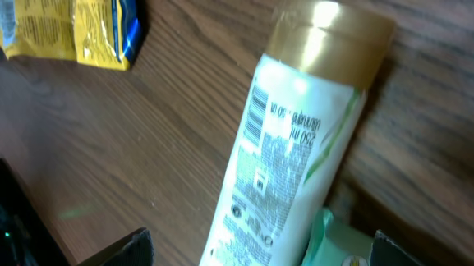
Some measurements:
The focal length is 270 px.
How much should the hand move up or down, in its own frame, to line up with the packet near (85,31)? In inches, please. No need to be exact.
3 inches up
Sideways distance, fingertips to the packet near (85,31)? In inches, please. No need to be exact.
6 inches left
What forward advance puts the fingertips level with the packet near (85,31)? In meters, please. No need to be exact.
~0.17 meters
